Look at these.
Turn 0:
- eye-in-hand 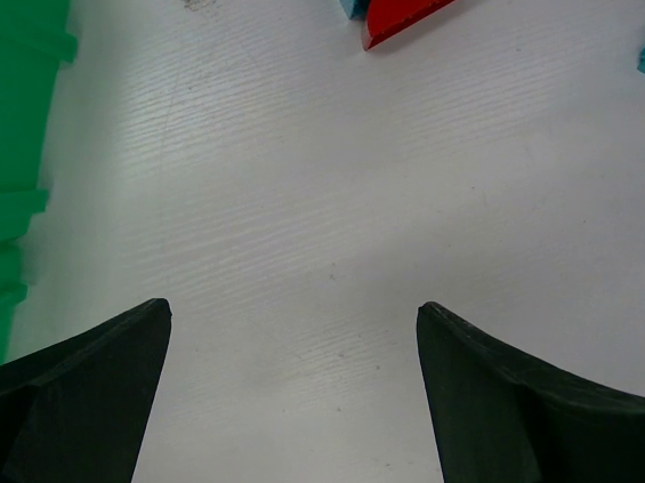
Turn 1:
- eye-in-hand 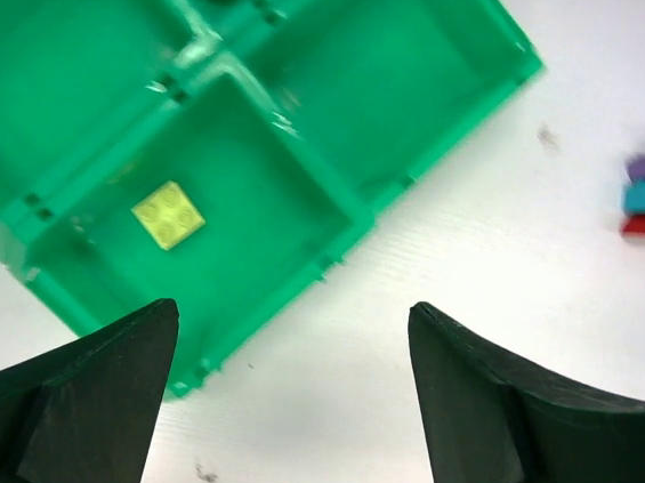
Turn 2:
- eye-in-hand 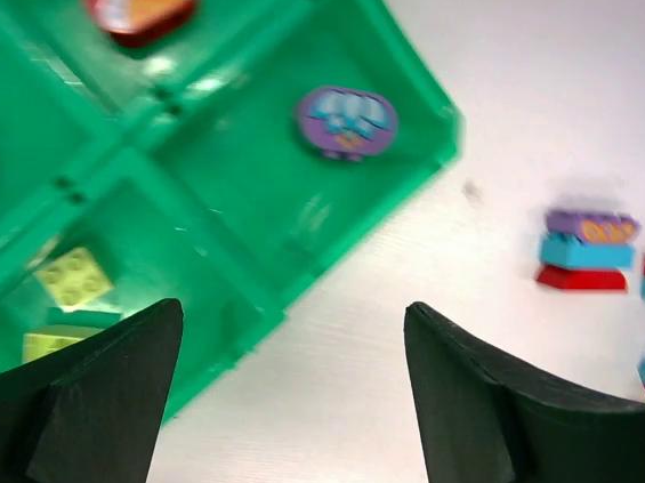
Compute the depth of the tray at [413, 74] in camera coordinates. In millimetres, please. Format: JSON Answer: {"result_mm": 278}
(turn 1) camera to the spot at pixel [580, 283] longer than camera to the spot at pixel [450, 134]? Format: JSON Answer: {"result": true}
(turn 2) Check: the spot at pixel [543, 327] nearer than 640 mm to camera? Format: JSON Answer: {"result": true}
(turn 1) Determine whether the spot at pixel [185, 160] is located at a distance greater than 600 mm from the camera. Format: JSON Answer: {"result": false}
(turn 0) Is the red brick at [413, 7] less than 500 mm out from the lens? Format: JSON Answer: {"result": true}
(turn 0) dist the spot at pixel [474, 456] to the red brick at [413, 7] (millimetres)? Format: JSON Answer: {"result_mm": 206}
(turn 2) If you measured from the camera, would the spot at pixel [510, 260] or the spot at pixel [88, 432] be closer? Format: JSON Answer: {"result": "spot at pixel [88, 432]"}
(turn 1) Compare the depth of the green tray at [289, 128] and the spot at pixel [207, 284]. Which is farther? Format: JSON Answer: {"result": "spot at pixel [207, 284]"}
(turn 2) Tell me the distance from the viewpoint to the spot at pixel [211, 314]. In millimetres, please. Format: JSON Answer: {"result_mm": 304}
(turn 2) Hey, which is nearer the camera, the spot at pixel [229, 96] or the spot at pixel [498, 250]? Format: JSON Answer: {"result": "spot at pixel [229, 96]"}
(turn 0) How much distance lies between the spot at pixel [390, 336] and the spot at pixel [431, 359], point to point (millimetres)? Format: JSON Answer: {"result_mm": 157}
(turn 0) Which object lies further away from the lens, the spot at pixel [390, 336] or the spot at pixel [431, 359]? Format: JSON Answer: {"result": "spot at pixel [390, 336]"}
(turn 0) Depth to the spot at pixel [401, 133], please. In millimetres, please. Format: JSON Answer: {"result_mm": 264}
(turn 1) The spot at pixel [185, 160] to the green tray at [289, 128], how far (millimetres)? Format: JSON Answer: {"result_mm": 97}
